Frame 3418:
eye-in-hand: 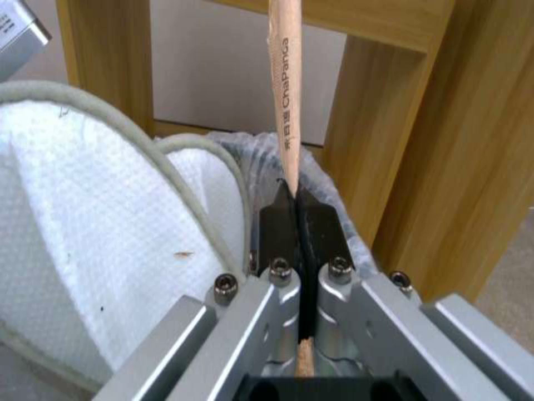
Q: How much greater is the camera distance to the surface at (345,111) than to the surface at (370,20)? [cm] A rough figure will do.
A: About 34 centimeters further away.
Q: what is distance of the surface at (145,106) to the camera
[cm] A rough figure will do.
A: That's 72 centimeters.
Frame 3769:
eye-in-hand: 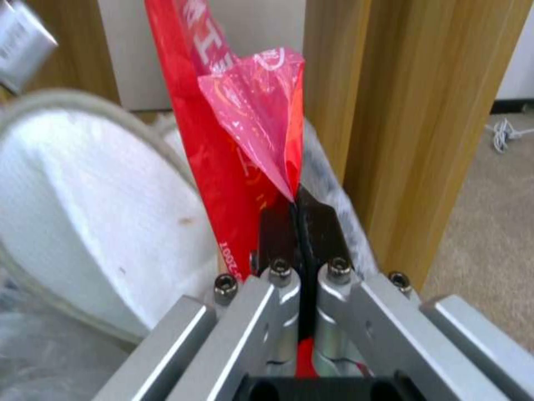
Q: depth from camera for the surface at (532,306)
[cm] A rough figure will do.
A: Roughly 52 centimeters.
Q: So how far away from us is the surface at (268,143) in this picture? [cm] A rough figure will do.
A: Estimated at 13 centimeters.
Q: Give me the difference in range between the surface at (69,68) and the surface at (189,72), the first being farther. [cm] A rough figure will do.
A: The gap is 44 centimeters.
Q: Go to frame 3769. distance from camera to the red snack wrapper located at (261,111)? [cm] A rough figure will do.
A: It's 13 centimeters away.
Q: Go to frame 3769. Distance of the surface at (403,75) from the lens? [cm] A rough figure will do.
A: Close to 50 centimeters.
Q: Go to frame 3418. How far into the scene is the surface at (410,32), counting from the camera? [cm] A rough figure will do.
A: Around 43 centimeters.
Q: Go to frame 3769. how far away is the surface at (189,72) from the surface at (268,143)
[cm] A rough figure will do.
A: Looks like 4 centimeters.
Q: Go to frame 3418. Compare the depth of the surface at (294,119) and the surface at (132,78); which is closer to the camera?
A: Going with the surface at (294,119).
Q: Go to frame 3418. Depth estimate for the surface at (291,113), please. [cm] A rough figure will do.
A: Estimated at 13 centimeters.
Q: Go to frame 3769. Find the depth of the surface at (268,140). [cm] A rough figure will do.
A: 13 centimeters or so.
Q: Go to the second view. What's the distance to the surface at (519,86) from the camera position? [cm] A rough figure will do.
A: Close to 109 centimeters.
